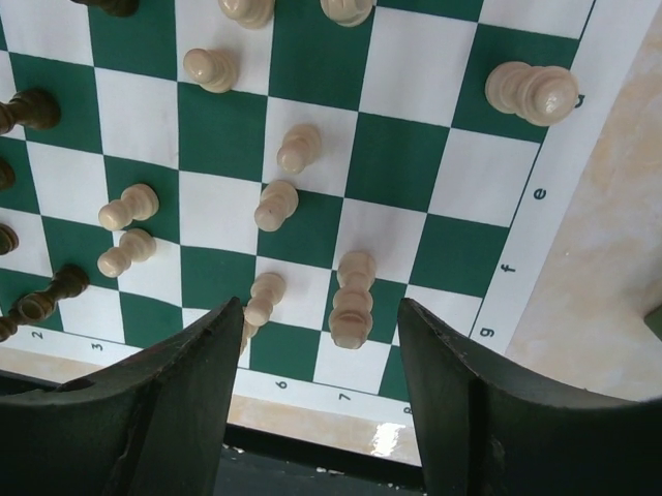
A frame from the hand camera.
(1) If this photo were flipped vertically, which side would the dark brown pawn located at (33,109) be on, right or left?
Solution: left
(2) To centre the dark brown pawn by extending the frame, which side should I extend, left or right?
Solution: left
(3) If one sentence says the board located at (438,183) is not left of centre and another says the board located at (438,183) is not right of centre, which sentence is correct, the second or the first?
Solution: the first
